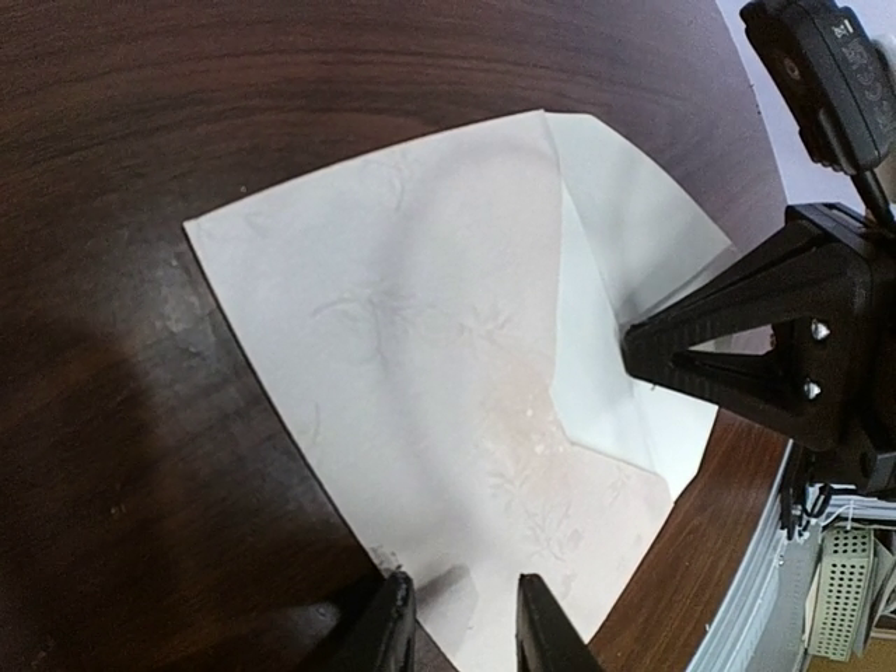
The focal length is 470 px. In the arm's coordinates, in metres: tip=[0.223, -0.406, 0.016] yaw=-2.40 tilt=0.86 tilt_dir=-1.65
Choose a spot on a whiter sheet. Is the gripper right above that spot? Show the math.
Whiter sheet: pixel (409, 290)
Where the gripper would land: (435, 581)
Gap right in the picture: about -0.009 m
Gap up in the picture: about 0.067 m
Picture right, in the arm's axes = (cos(yaw), sin(yaw)) = (cos(-2.40), sin(-2.40)) = (-0.737, -0.675)
Picture up, in the arm's axes = (-sin(yaw), cos(yaw)) = (0.675, -0.737)
Move = gap right * picture right + gap up * picture up = -0.009 * (-0.737, -0.675) + 0.067 * (0.675, -0.737) = (0.052, -0.043) m
Target = tip + move = (0.223, -0.406) + (0.052, -0.043) = (0.275, -0.449) m
Length of the move = sqrt(0.052^2 + (-0.043)^2) = 0.067 m
Lined up (within 0.02 m)? 0.067 >= 0.02, so no
